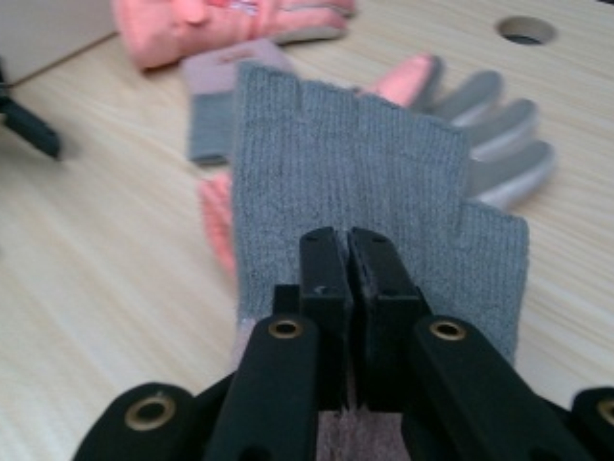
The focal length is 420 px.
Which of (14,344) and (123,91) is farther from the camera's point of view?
(123,91)

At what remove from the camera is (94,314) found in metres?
0.22

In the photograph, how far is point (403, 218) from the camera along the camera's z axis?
0.434ft

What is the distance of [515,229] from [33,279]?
244mm

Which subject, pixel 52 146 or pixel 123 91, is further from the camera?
pixel 123 91

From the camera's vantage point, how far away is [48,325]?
21.6 centimetres

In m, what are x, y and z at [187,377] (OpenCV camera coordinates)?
(-0.057, 0.069, 0.196)

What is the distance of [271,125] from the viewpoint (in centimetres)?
15.5

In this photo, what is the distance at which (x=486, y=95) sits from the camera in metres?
0.26

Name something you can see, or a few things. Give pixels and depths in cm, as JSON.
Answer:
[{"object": "grey knitted fingerless glove", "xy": [354, 181], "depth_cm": 14.1}]

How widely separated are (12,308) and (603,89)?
40.7cm

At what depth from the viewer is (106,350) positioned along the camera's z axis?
0.21 meters

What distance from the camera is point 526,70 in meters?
0.32

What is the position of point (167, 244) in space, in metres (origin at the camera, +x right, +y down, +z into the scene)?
(-0.081, 0.008, 0.241)

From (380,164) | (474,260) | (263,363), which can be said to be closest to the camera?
(263,363)

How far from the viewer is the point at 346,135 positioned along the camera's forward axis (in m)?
0.16

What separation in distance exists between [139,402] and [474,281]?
0.309ft
